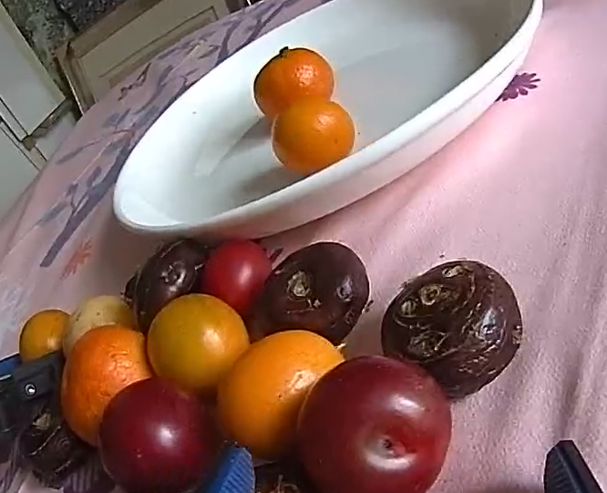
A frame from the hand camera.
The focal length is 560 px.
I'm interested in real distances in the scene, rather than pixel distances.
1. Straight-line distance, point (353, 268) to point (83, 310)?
roughly 132 mm
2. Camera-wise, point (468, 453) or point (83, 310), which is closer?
point (468, 453)
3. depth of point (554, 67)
roughly 239 mm
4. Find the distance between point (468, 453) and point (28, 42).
roughly 1714 mm
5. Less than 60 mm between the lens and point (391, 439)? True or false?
false
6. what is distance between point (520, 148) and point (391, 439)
roughly 140 mm
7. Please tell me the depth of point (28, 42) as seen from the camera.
roughly 1450 mm
